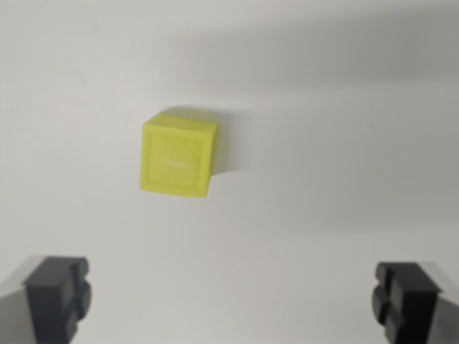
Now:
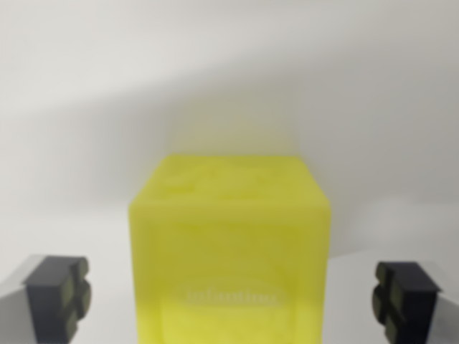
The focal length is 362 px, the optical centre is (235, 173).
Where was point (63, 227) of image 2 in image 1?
[105, 141]
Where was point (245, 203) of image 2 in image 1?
[182, 130]
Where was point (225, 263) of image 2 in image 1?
[173, 151]
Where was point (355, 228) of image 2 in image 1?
[240, 159]
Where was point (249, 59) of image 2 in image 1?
[198, 76]
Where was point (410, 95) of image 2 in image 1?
[266, 101]
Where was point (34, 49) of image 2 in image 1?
[105, 59]
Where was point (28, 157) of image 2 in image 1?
[95, 106]
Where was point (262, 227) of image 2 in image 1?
[187, 139]
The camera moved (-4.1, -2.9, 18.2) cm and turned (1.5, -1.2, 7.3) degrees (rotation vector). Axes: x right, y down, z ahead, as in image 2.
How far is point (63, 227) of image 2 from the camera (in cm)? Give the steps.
Match in image 1: (105, 141)
Lens distortion: small
With the camera's turn undone = (105, 141) rotated by (-1.5, 1.2, -7.3) degrees = (111, 167)
Shift in y = 167 - 227 = -60 px
Pixels from centre = 167 - 173 = -6 px
Depth = (focal length * move down - pixels from centre * move ahead) / shift = (362 * (-2.9) - (-6) * 18.2) / (-60) = (-1049.8 - (-109.2)) / (-60) = -940.6 / (-60) = 15.7 cm
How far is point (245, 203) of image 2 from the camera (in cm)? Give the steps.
Match in image 1: (182, 130)
Lens distortion: small
With the camera's turn undone = (182, 130) rotated by (-1.5, 1.2, -7.3) degrees = (185, 146)
Shift in x = 185 - 245 = -60 px
Pixels from centre = 185 - 235 = -50 px
Depth = (focal length * move right - pixels from centre * move ahead) / shift = (362 * (-4.1) - (-50) * 18.2) / (-60) = (-1484.2 - (-910)) / (-60) = -574.2 / (-60) = 9.6 cm
